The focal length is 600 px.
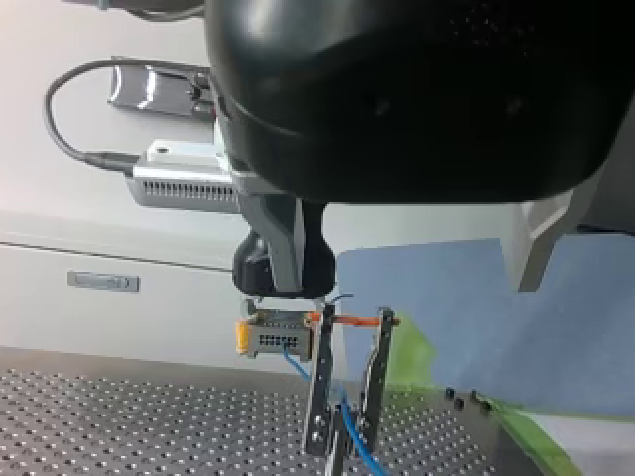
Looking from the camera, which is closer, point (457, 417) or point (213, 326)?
point (457, 417)

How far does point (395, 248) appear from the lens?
1.104 meters

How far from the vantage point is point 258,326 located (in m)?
0.397

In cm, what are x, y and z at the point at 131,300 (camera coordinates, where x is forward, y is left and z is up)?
(107.3, 32.2, -10.9)

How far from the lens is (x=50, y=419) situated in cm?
48.2

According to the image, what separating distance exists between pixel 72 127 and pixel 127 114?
0.377ft

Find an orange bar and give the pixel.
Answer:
(358, 320)

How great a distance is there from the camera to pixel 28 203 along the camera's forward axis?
129.8 centimetres

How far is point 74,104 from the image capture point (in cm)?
128.9

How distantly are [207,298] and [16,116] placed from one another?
58.3cm

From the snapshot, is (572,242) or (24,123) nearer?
(572,242)

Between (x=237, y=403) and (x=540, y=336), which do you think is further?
(x=540, y=336)

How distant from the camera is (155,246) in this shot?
112.9cm

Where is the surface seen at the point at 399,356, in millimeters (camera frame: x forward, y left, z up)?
(681, -94, -135)

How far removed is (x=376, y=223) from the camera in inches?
52.41

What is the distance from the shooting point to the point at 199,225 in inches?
51.59

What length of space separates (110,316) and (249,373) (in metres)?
0.511

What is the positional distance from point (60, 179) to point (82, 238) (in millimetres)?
234
